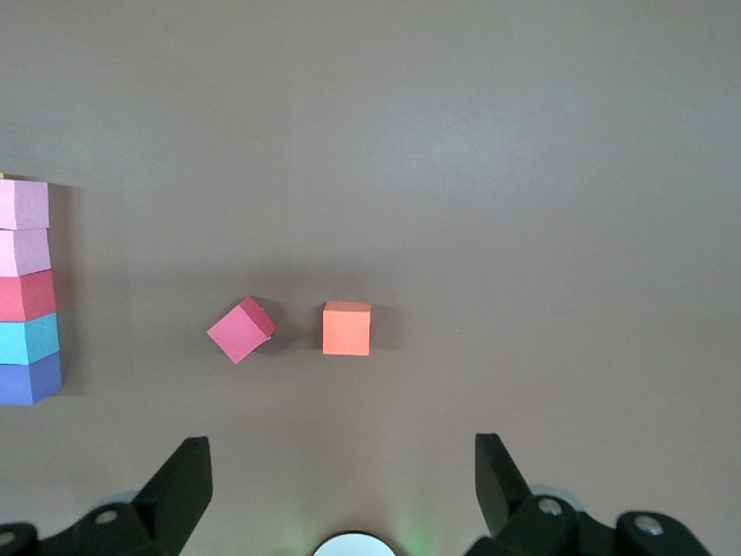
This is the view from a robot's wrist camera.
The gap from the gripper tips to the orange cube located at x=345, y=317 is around 17 inches.
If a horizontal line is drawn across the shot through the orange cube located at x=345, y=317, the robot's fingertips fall below it.
